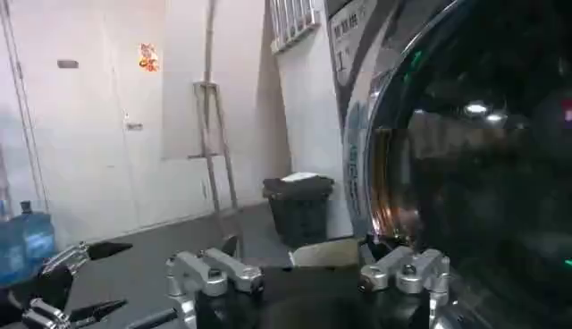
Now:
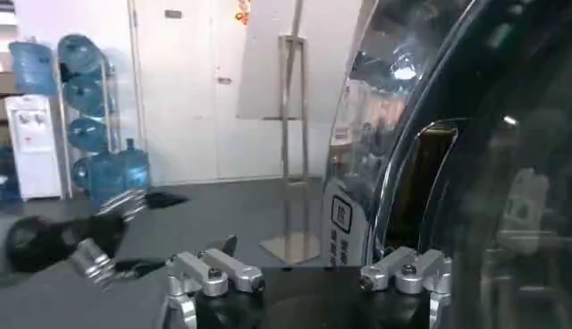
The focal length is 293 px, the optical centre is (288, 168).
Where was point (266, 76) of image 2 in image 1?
[186, 119]
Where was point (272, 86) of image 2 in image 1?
[192, 127]
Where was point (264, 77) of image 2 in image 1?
[184, 120]
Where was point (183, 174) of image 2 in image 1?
[98, 230]
